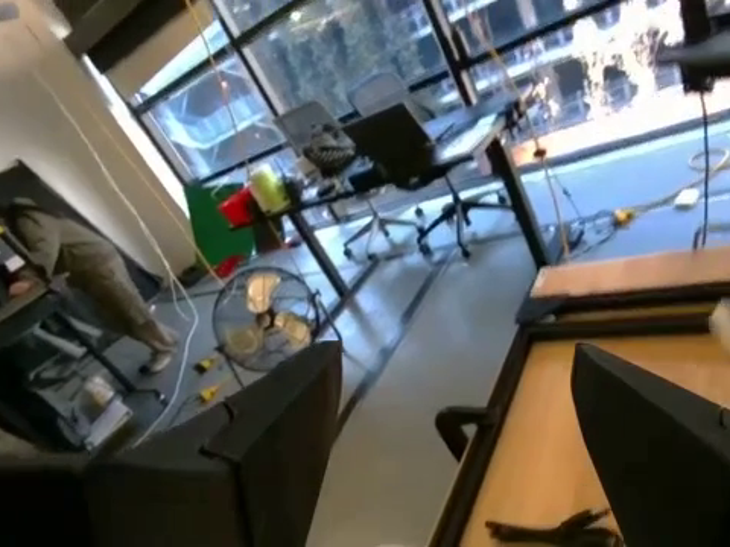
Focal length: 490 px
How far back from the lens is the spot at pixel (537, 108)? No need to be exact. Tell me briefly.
It's roughly 3.1 m from the lens.
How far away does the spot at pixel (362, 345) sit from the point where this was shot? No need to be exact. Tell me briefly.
Its depth is about 2.6 m.
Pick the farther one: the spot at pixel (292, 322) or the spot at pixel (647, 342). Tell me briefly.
The spot at pixel (292, 322), it's more distant.
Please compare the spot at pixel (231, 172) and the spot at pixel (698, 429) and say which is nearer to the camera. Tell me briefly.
It looks like the spot at pixel (698, 429) is nearer.
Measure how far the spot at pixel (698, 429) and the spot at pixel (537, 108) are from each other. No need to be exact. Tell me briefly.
That's roughly 3.4 m.
